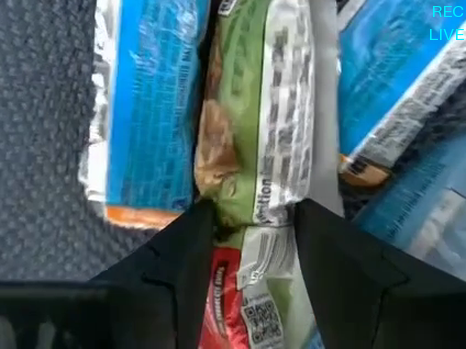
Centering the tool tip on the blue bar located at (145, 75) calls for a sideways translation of three centimetres to the left.
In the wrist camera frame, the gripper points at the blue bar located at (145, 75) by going up.
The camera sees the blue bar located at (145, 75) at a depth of ten centimetres.
